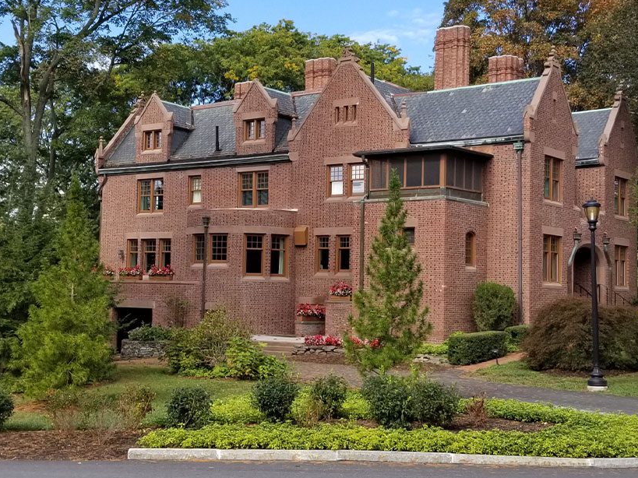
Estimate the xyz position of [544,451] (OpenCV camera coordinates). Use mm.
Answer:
(3191, 3015, 12465)

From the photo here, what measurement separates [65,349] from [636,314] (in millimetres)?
15700

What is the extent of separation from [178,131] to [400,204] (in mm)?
29209

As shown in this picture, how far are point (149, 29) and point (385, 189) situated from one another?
1577cm

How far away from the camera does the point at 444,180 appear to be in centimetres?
3077

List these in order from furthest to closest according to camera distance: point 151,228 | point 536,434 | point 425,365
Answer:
point 151,228, point 425,365, point 536,434

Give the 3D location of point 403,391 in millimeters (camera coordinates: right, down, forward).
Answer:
(1344, 2421, 14091)

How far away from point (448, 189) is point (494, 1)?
78.3 ft

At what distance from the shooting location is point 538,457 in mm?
12265

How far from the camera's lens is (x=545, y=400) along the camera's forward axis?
759 inches

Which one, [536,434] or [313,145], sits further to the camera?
[313,145]

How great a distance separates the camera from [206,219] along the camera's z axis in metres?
35.7

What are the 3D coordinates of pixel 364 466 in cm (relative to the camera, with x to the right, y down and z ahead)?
(61, 307, 1208)

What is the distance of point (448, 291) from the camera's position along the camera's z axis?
30.9 m

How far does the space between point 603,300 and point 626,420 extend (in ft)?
76.9

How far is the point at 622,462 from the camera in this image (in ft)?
39.7

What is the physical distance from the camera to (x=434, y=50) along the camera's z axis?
39899mm

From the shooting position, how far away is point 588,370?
24.7 meters

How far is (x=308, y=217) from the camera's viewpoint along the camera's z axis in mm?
36348

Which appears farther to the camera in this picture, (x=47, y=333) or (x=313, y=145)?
(x=313, y=145)

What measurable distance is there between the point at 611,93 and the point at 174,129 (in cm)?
2094

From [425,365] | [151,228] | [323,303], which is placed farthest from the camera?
[151,228]

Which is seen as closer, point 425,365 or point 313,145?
point 425,365
